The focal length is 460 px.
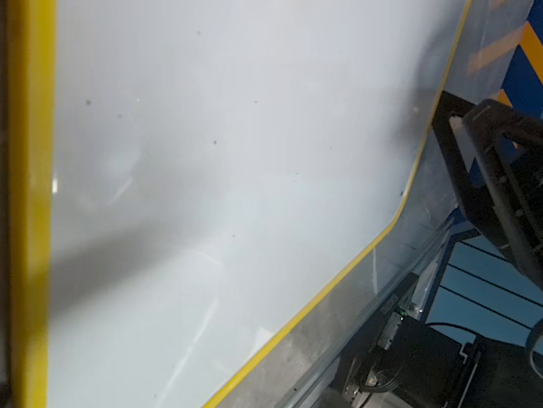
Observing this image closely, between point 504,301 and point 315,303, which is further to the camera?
point 504,301

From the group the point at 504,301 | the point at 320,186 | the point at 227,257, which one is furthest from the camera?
the point at 504,301

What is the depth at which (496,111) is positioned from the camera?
0.246 m

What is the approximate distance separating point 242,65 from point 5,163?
2.43 inches

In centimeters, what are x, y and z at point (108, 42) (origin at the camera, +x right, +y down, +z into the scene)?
(-2.8, -2.6, 7.2)

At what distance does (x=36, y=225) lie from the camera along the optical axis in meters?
0.074

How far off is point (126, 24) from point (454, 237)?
0.713 metres

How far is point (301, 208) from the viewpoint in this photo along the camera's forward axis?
18.4 cm

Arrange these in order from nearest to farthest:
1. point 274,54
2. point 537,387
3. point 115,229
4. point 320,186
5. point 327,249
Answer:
1. point 115,229
2. point 274,54
3. point 320,186
4. point 327,249
5. point 537,387

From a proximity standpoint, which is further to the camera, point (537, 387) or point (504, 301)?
point (504, 301)

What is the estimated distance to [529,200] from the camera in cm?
25.8

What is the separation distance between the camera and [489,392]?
1.391 ft

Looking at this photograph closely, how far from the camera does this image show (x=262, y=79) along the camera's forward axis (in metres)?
0.120

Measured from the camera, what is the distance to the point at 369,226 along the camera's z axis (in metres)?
0.302

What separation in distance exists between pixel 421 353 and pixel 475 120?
26.8 cm

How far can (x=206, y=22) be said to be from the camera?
0.300 feet

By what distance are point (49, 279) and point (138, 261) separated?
0.025 m

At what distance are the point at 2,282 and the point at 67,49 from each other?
0.132 feet

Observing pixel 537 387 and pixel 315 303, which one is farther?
pixel 537 387

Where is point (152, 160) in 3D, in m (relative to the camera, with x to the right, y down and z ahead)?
(-0.026, -0.009, 0.094)

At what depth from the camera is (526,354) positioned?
418mm

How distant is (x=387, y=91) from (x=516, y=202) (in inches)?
3.15

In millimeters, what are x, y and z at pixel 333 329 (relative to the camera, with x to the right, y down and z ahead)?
(36, 75, 322)
